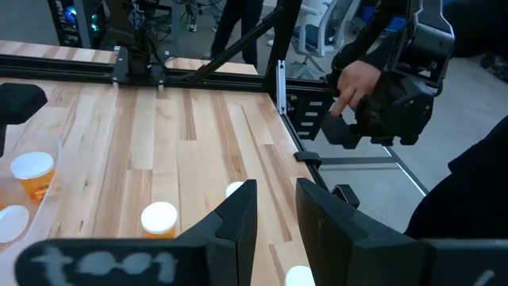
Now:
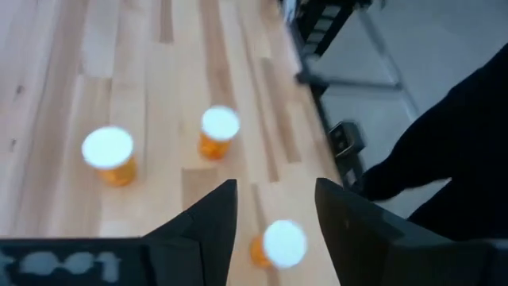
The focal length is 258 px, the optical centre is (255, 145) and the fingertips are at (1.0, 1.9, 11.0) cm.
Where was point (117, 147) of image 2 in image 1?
[165, 216]
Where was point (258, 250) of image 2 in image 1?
out of view
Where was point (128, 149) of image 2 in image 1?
[173, 218]
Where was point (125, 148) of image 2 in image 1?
[172, 216]
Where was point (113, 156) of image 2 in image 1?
[162, 224]
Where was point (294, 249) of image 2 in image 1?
out of view
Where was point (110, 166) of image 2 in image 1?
[160, 231]
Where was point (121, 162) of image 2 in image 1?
[168, 228]
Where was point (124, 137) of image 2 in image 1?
[170, 208]
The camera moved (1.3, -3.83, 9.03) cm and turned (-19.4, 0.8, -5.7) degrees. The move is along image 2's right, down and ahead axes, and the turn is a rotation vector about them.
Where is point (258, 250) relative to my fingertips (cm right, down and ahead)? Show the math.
Same point in image 1: out of view, so can't triangulate
Depth ≈ 28.5 cm
Right of the camera = (x - centre x) · depth / focal length = (258 - 255) · 28.5 / 258 = 0.3 cm
Down from the camera = (y - centre y) · depth / focal length = (250 - 145) · 28.5 / 258 = 11.6 cm
Offset = (right, down, depth) - fingertips = (0.3, 11.6, 28.5) - (1.0, 1.9, 11.0) = (-0.7, 9.7, 17.5) cm
Between the fingers? no
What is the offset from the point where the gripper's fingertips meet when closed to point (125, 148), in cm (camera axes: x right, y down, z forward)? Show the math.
Same point in image 1: (172, 216)
Lens distortion: small
Without the rotation = (172, 216) rotated by (19.4, -0.8, 5.7) degrees = (168, 119)
Disparity in x = 168 - 125 = 43 px
Pixels from centre = 168 - 255 = -87 px
Depth = (focal length · move right - pixels from centre · move ahead) / disparity = (258 · 1.3 - (-87) · 9.03) / 43 = (335.4 - (-785.61)) / 43 = 1121.01 / 43 = 26.1 cm
Right of the camera = (x - centre x) · depth / focal length = (125 - 255) · 26.1 / 258 = -13.2 cm
Down from the camera = (y - centre y) · depth / focal length = (148 - 145) · 26.1 / 258 = 0.3 cm
Offset = (right, down, depth) - fingertips = (-13.2, 0.3, 26.1) - (1.0, 1.9, 11.0) = (-14.2, -1.6, 15.1) cm
Between the fingers? no
